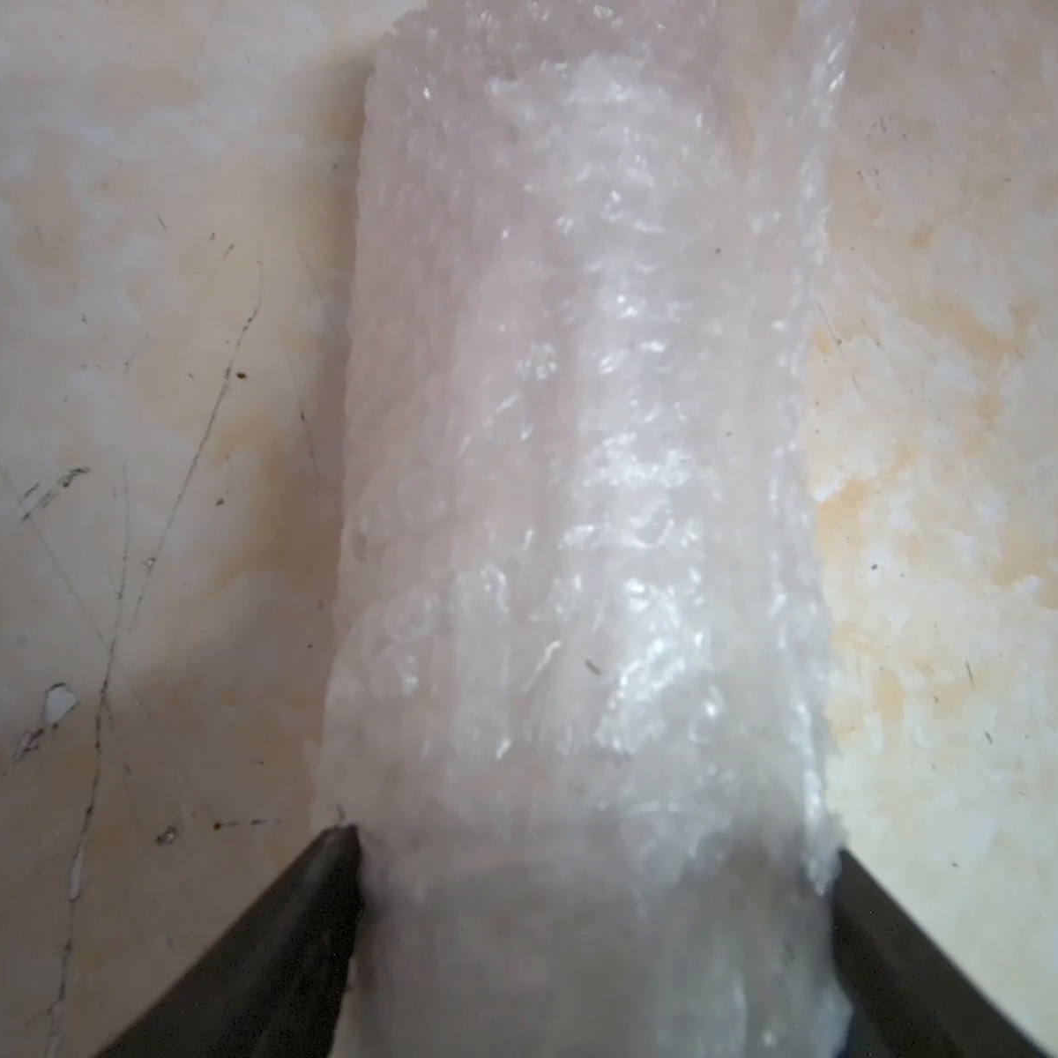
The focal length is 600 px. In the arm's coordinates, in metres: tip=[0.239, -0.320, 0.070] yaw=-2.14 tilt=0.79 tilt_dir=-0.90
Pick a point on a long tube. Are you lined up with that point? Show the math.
Long tube: pixel (584, 413)
Spot straight below the gripper: (490, 800)
Error right in the picture ≈ -0.005 m (measured parallel to the ground, though from here the point appears right of the landing spot)
Error up in the picture ≈ 0.061 m
Picture right, in the arm's axes = (cos(yaw), sin(yaw)) = (cos(-2.14), sin(-2.14)) = (-0.539, -0.842)
Picture up, in the arm's axes = (-sin(yaw), cos(yaw)) = (0.842, -0.539)
Move = error right * picture right + error up * picture up = -0.005 * (-0.539, -0.842) + 0.061 * (0.842, -0.539) = (0.054, -0.029) m
Target = tip + move = (0.239, -0.320) + (0.054, -0.029) = (0.293, -0.349) m
Distance to move = sqrt(0.054^2 + (-0.029)^2) = 0.061 m
Lined up (within 0.02 m)? 0.061 >= 0.02, so no
